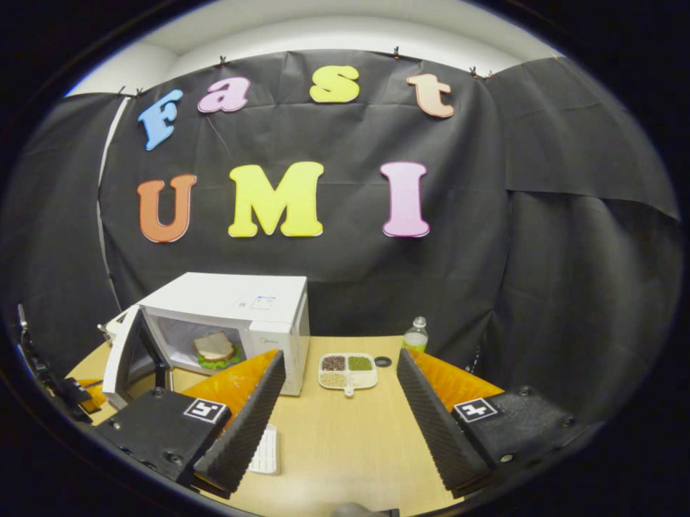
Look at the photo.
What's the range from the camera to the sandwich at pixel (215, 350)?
51.5 cm
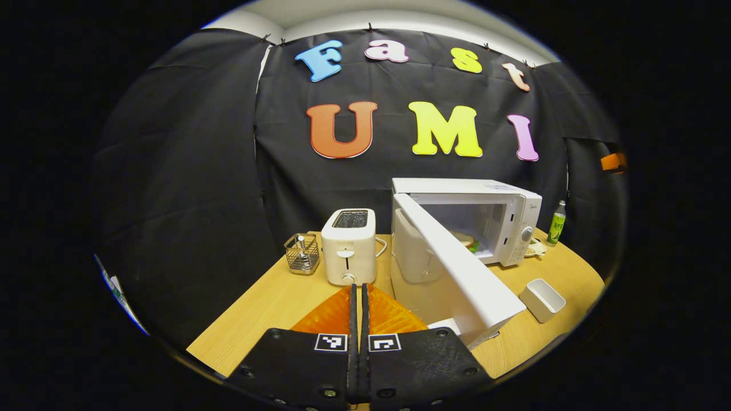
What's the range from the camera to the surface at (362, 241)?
37.1 cm
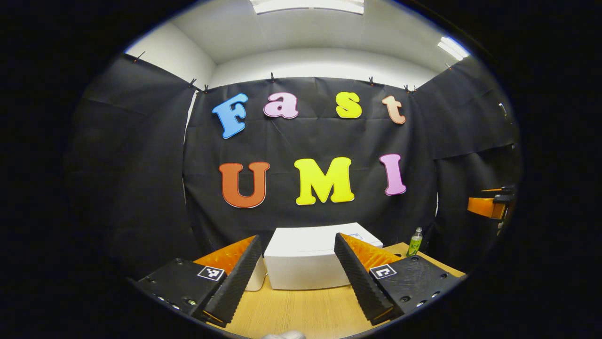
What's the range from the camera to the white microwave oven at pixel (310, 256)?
41.1 cm
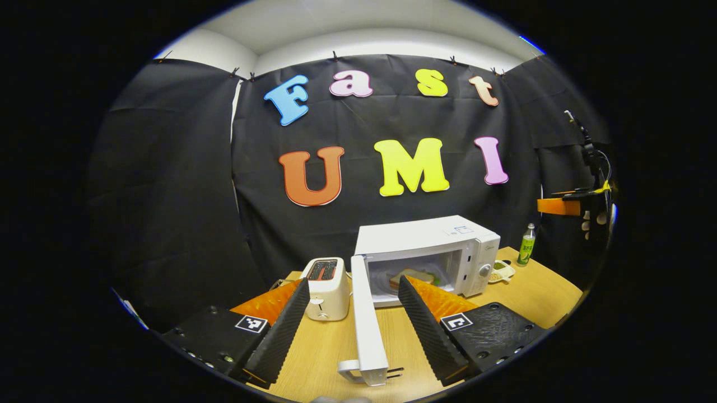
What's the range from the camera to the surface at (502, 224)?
77.8 cm
